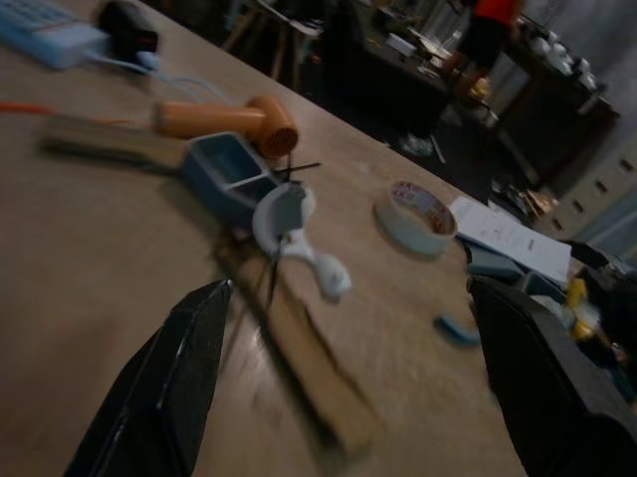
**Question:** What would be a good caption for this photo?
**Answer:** A tilted, dim view of a cluttered workshop table, seen between two black gripper fingers.

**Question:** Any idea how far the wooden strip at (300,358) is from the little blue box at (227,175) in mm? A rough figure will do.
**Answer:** 185 millimeters

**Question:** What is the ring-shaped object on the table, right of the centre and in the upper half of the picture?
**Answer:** It is a roll of tape.

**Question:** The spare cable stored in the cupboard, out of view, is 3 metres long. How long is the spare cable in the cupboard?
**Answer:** The spare cable is 3 metres long.

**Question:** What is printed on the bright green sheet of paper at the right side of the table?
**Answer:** The sheet of paper there is white, not bright green, and its print is too blurry to read.

